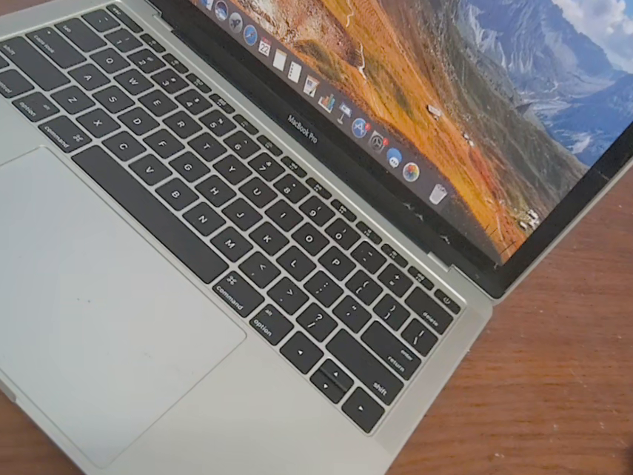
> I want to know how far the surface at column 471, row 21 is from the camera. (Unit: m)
0.282 metres
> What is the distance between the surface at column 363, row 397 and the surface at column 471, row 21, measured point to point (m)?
0.187 metres
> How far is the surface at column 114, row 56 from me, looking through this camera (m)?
0.357 metres
